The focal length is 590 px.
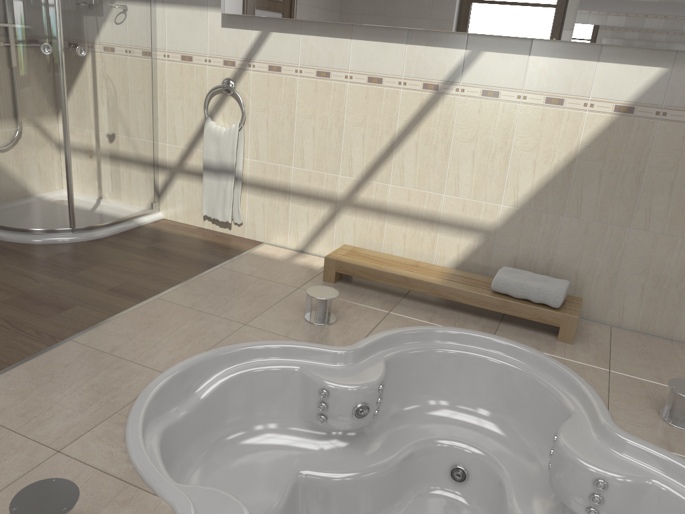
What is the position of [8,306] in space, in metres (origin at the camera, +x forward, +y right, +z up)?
(2.58, -1.45, -0.22)

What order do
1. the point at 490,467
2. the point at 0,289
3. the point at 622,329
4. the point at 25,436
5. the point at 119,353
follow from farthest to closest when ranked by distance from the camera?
the point at 622,329 > the point at 0,289 > the point at 490,467 > the point at 119,353 > the point at 25,436

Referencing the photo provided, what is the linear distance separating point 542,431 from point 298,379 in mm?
1054

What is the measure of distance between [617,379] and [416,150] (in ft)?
4.82

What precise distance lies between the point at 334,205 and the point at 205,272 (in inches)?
32.4

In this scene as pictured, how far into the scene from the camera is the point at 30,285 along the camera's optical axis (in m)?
2.80

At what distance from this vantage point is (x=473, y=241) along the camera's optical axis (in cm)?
313

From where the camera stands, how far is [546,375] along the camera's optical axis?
252 cm

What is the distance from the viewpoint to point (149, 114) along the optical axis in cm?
368

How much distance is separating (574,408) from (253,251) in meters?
1.98

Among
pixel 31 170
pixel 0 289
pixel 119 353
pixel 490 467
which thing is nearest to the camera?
pixel 119 353

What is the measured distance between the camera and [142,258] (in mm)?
3261

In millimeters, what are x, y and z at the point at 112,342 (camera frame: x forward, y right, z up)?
(2374, -922, -341)

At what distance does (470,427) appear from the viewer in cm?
270

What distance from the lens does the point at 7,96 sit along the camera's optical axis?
3.08 metres

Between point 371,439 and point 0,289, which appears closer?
point 371,439

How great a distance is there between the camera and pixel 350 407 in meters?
2.35

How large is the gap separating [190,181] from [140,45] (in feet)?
2.79

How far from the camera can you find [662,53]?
2561mm

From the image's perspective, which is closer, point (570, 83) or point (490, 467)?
point (490, 467)

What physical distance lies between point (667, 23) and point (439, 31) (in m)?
1.00

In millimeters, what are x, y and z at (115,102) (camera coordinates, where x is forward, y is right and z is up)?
(3404, -1303, 889)

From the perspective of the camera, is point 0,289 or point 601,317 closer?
point 0,289
